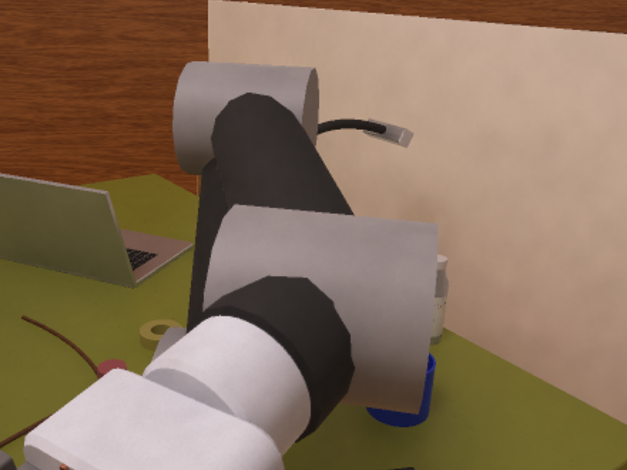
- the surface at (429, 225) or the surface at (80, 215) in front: The surface at (429, 225).
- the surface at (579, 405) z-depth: 93 cm.
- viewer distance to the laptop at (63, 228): 116 cm.
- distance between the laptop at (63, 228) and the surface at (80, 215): 6 cm.
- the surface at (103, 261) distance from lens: 118 cm.
